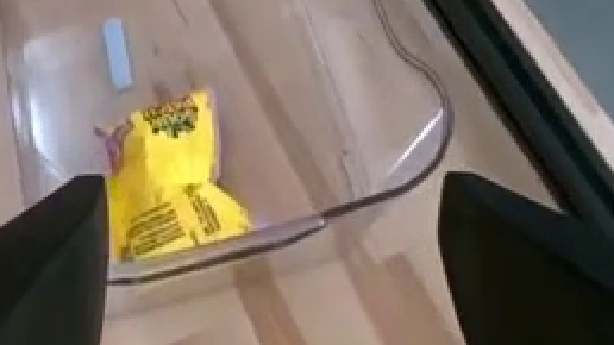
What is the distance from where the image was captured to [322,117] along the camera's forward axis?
0.361 m

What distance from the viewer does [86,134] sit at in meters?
0.350

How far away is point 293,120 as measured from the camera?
36.0cm

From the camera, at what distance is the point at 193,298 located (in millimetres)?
328

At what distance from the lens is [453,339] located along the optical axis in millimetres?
331

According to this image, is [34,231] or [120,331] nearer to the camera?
[34,231]

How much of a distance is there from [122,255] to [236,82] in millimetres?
100

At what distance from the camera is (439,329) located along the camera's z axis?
332 mm

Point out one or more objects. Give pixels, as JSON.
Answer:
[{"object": "clear tray", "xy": [377, 39]}]

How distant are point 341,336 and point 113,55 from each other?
0.544 ft

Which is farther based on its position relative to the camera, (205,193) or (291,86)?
(291,86)

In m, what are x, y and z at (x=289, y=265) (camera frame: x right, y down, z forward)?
(-0.009, 0.038, 0.337)

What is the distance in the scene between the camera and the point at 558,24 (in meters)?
1.391

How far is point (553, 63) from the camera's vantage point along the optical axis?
370 mm

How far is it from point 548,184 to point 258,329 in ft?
0.464

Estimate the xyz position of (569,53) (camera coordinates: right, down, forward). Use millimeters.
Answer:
(446, -208, 1371)

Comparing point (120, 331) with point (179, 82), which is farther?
point (179, 82)

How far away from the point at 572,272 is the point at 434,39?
31.0 cm
